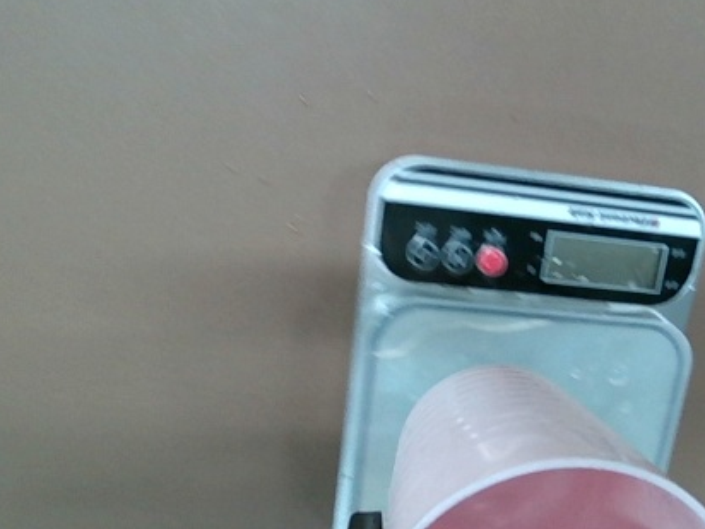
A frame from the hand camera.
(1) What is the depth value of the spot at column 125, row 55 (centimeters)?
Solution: Approximately 27.6 centimeters.
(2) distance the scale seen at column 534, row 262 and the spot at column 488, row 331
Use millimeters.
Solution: Somewhere around 36 millimeters.
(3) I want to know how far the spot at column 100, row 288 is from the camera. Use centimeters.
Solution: Maybe 29.6 centimeters.
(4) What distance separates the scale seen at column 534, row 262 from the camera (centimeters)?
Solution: About 27.4 centimeters from the camera.
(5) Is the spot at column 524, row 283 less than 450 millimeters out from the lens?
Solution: yes
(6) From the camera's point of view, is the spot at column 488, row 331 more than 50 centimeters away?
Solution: no
